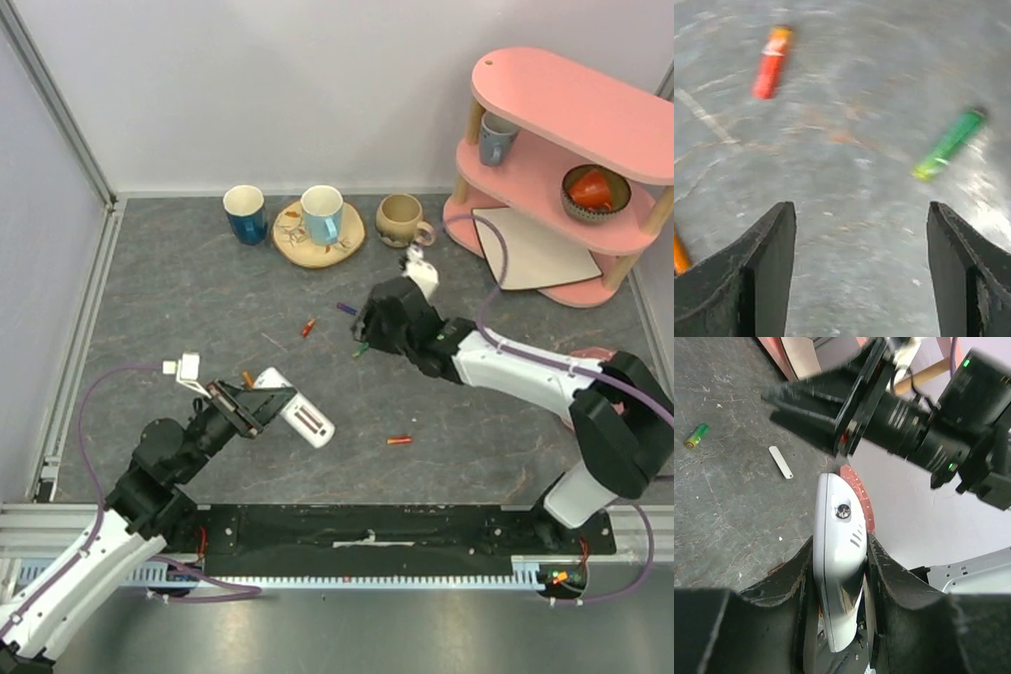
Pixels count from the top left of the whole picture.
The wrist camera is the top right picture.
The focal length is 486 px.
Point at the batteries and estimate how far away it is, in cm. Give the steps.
Position in the image: (950, 144)
Edges: (920, 178), (981, 108)
Size in pixels = sqrt((981 - 920)**2 + (178 - 108)**2) = 93 px
Actual size ~ 4.7 cm
Depth = focal length * actual size / size in pixels = 486 * 4.7 / 93 = 24.6 cm
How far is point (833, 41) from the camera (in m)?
0.27
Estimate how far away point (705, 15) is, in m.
0.31
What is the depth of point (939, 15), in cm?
23.4
